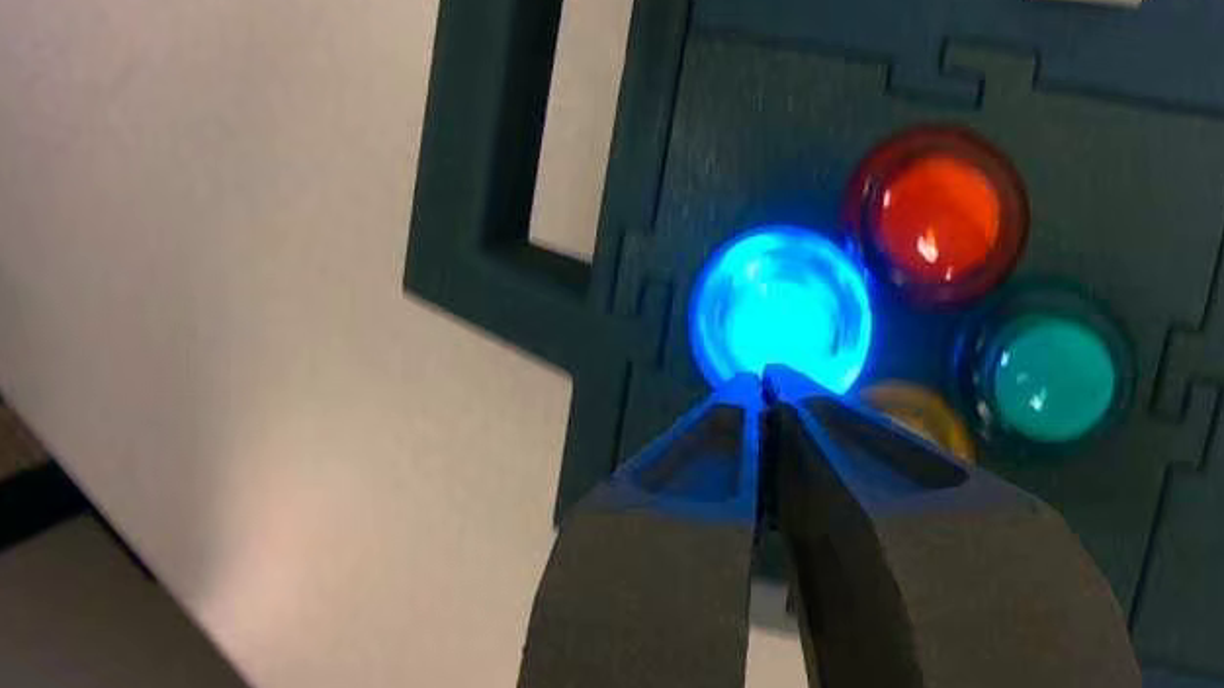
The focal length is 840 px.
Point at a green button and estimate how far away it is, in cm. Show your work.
Pixel: (1056, 368)
Opposite edges: (994, 365), (1115, 396)
Apparent span = √((1115 - 994)² + (396 - 365)²) = 125 px
Real span ≈ 2.1 cm
Distance = focal length · real span / apparent span = 840 · 2.1 / 125 = 14.1 cm
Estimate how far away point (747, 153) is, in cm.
14.9
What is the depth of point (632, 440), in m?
0.157
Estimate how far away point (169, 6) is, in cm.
25.2
